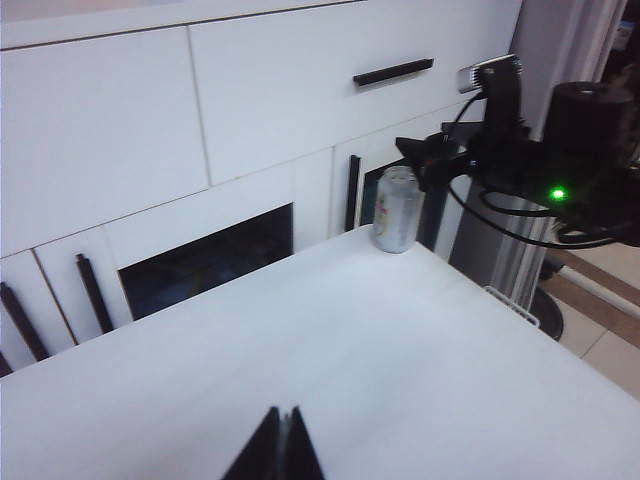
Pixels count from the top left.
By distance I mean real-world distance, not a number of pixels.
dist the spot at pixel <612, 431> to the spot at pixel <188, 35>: 22.9 in
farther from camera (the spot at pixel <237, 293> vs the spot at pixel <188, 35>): the spot at pixel <237, 293>
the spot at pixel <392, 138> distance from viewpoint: 29.3 in
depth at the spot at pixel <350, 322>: 22.0 in
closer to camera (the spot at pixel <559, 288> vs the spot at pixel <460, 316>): the spot at pixel <460, 316>
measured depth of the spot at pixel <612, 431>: 18.1 in
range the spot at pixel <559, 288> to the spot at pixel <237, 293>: 59.5 in
